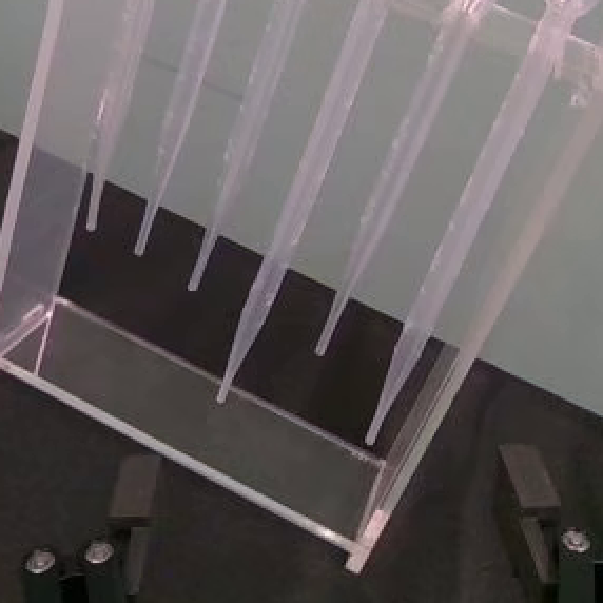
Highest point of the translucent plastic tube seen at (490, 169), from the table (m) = 0.180
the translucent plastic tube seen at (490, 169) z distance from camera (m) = 0.236
